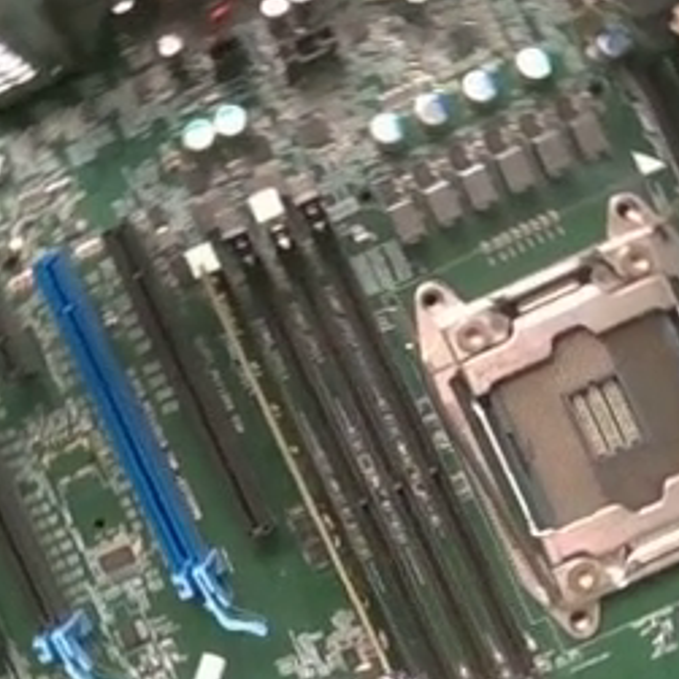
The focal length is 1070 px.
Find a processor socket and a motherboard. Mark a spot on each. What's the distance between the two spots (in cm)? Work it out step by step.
Processor socket: pixel (596, 396), depth ≈ 28.1 cm
Motherboard: pixel (445, 323), depth ≈ 28.0 cm
Gap across the image ≈ 4.4 cm
Depth gap = 28.1 - 28.0 = 0.1 cm
Total distance = √(gap across the image² + depth gap²) = √(4.4² + 0.1²) = 4.4 cm
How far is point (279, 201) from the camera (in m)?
0.28
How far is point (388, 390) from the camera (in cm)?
28.0
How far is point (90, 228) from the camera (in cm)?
28.7
